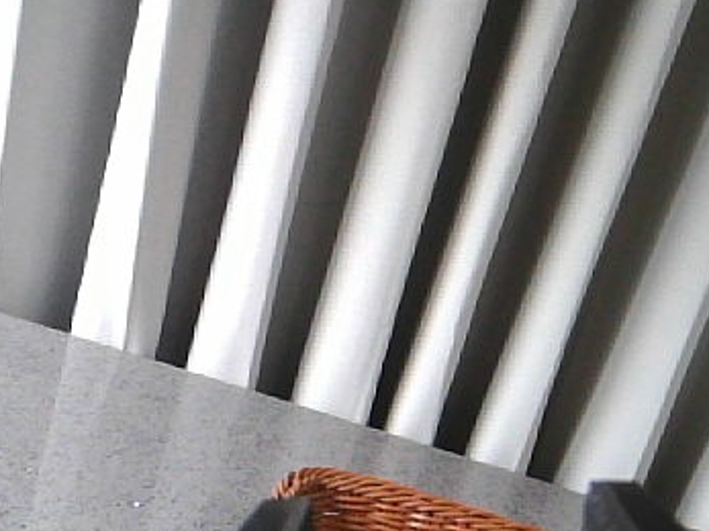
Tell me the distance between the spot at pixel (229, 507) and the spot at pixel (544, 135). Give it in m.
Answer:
~0.332 m
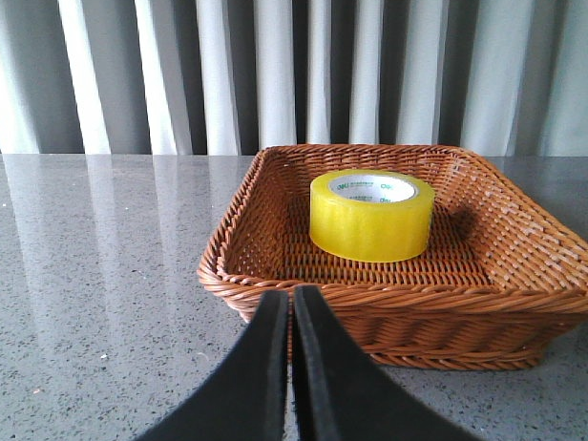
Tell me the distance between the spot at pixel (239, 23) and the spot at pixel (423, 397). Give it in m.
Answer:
~0.608 m
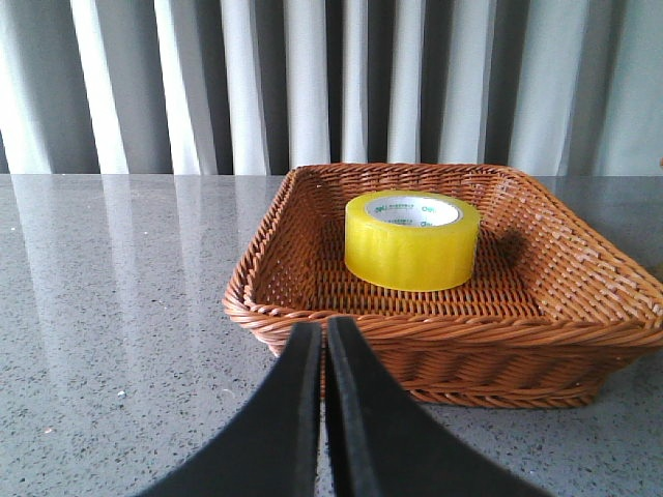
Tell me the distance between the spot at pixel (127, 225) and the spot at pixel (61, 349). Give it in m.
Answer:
~0.243 m
